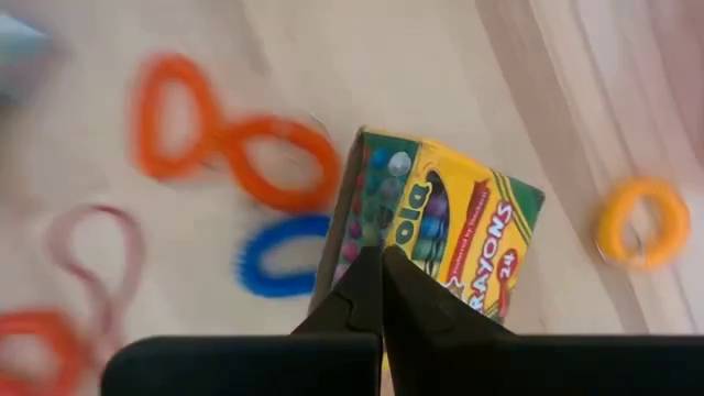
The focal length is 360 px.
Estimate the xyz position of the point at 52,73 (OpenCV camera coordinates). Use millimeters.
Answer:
(-137, -59, 164)

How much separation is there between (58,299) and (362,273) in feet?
0.552

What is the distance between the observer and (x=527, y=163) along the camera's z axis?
0.190 meters

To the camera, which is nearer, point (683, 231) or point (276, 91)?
point (276, 91)

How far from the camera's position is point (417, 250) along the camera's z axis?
12.4 centimetres

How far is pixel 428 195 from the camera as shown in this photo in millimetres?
123

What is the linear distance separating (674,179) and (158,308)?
0.286 m

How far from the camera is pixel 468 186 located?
0.433 ft

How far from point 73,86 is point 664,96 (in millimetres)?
305

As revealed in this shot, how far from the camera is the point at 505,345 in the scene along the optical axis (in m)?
0.041

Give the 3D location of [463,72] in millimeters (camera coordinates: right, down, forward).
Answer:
(59, -66, 183)

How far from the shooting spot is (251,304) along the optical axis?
0.179 metres

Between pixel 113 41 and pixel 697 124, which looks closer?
pixel 113 41

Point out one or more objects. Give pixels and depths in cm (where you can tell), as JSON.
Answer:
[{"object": "yellow coil ring", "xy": [640, 223]}, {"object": "crayon box", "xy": [457, 238], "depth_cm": 13.3}]

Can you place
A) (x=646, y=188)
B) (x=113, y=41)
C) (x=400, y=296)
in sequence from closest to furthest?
(x=400, y=296), (x=113, y=41), (x=646, y=188)

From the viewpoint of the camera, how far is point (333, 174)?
176mm

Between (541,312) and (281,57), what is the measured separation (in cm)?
19.3

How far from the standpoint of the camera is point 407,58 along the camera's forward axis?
0.180 meters
